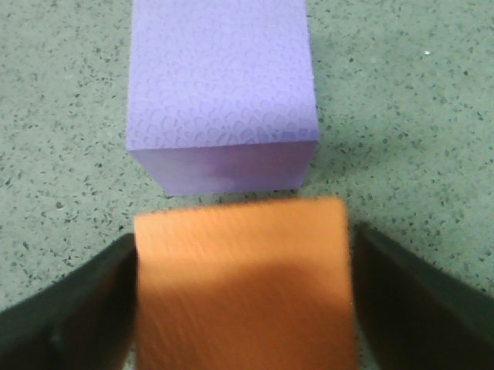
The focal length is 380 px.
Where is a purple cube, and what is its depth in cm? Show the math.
Pixel: (224, 115)
Endpoints: (129, 97), (314, 97)
Size in pixels = 314 - 129 = 185 px
Actual size: about 6.0 cm
Distance from the camera = focal length * actual size / size in pixels = 380 * 6.0 / 185 = 12.3 cm
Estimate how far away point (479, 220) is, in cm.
16.5
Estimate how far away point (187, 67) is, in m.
0.126
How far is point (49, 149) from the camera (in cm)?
18.2
